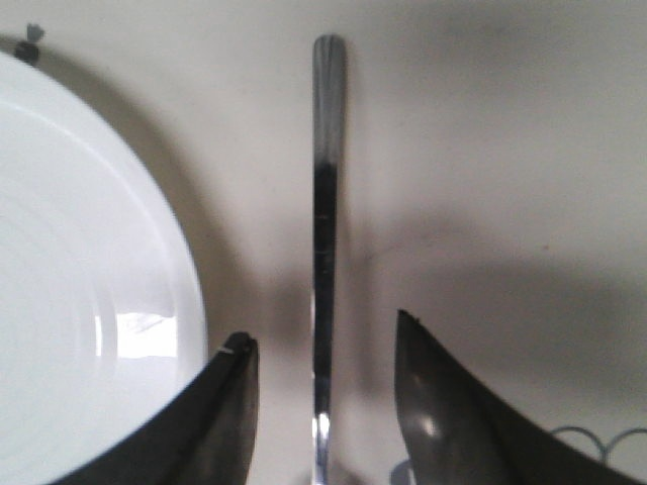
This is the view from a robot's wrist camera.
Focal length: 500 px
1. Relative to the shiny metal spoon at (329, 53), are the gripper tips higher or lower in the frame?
lower
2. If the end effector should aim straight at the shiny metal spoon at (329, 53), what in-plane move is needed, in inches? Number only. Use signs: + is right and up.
[+0.0, +2.7]
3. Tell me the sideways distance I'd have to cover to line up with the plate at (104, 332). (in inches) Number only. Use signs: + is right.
-2.9
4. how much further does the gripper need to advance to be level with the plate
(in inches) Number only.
1.6
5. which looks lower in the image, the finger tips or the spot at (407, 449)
the spot at (407, 449)
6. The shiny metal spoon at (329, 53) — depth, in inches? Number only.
6.1
